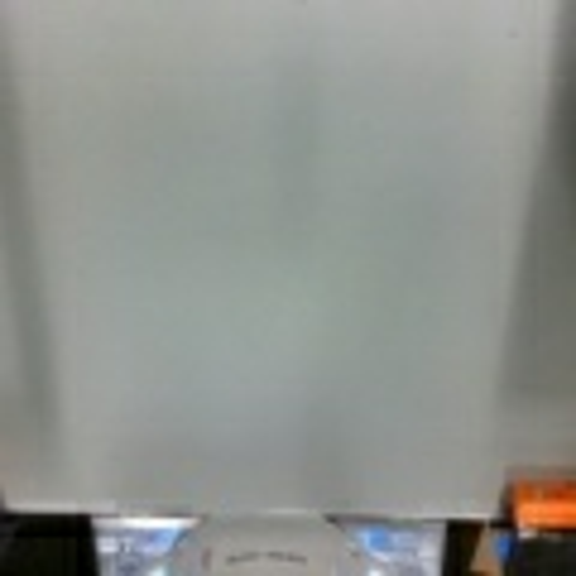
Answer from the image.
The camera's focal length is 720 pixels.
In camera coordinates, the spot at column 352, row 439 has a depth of 35.0 cm.
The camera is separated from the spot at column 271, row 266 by 31.6 cm.
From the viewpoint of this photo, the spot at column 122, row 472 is 36.6 cm away.
